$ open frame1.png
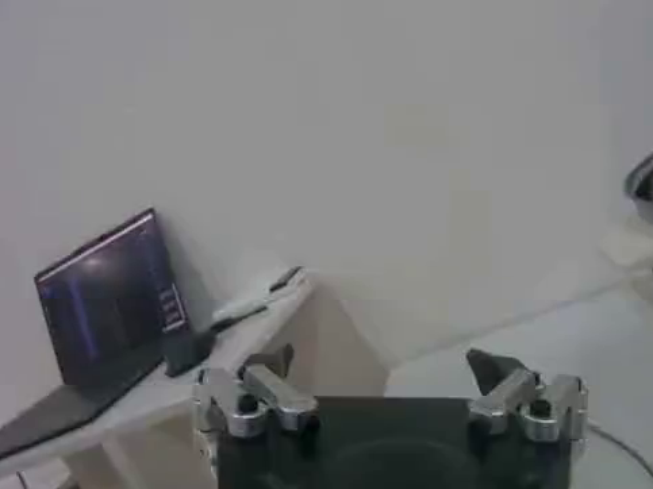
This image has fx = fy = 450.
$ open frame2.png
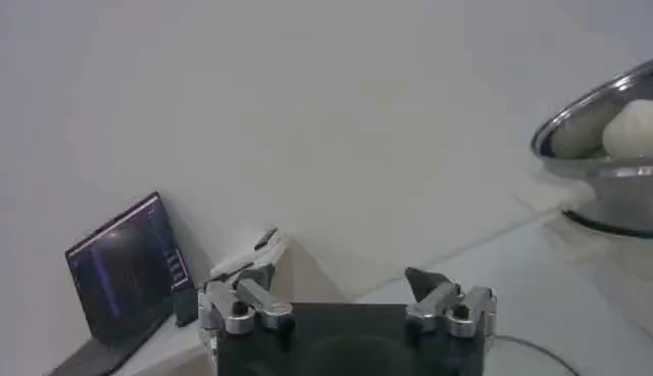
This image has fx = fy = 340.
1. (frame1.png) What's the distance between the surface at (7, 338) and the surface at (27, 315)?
0.11 m
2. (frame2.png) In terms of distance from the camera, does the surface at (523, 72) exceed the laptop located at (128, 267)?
no
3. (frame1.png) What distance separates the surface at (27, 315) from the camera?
1.05 m
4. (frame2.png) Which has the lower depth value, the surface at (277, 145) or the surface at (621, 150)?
the surface at (621, 150)
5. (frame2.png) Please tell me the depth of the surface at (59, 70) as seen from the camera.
0.77 m
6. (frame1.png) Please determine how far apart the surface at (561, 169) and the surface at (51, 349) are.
1.12 m
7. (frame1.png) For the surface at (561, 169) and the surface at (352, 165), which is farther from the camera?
the surface at (352, 165)
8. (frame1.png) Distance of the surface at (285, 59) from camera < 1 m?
yes
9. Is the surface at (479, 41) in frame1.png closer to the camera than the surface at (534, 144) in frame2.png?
no
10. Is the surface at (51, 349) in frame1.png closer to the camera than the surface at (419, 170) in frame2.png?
no
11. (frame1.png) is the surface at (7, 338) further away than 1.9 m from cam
no
